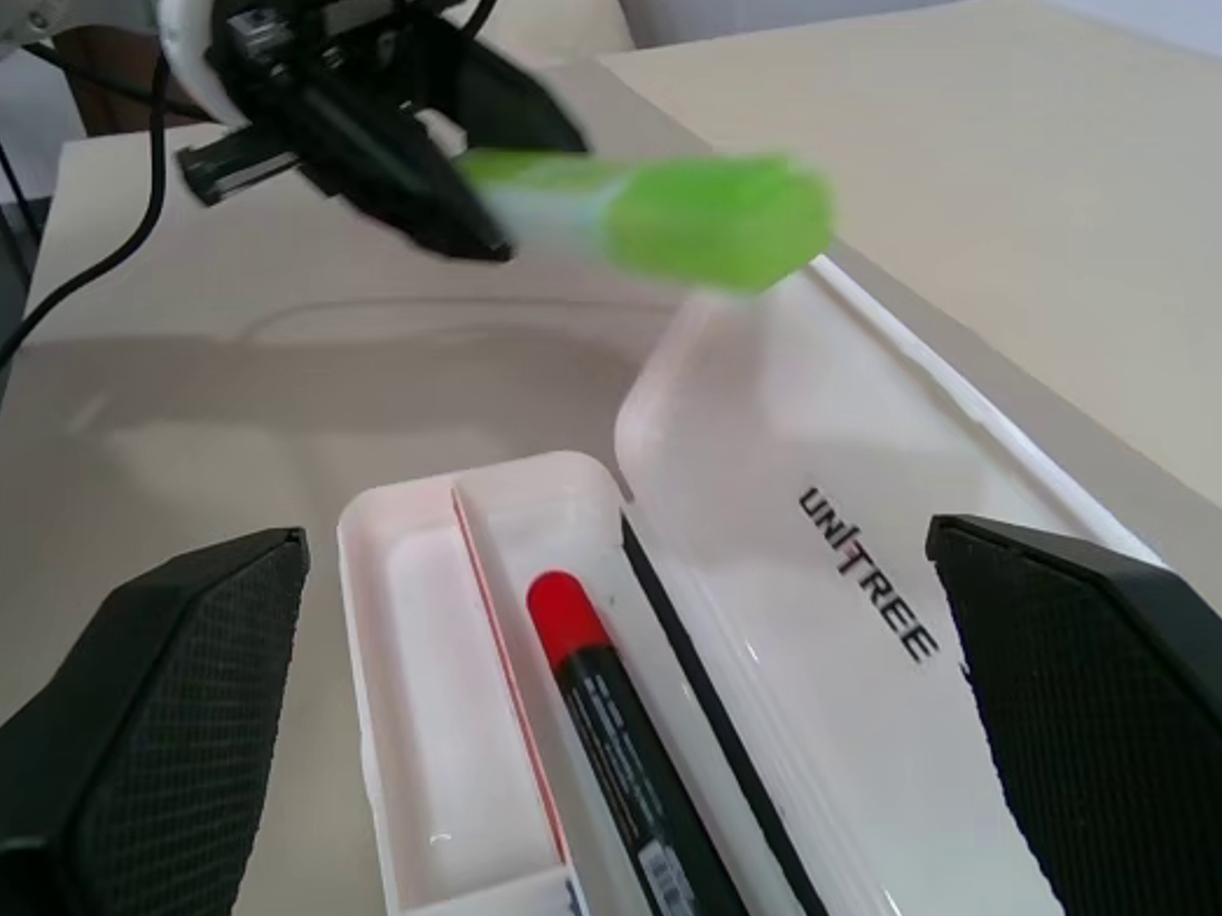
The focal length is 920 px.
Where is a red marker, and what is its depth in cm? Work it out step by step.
Location: (643, 805)
Edge pixels: (616, 826), (685, 791)
Size in the image = sqrt((685 - 616)^2 + (826 - 791)^2) = 77 px
True size: about 1.7 cm
Distance = focal length * true size / size in the image = 920 * 1.7 / 77 = 20.3 cm
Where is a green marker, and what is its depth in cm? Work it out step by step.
Location: (667, 213)
Edge pixels: (643, 273), (644, 161)
Size in the image = sqrt((644 - 643)^2 + (273 - 161)^2) = 112 px
True size: about 2.1 cm
Distance = focal length * true size / size in the image = 920 * 2.1 / 112 = 17.2 cm
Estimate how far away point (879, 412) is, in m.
0.20
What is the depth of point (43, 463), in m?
0.34
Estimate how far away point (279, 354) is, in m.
0.38
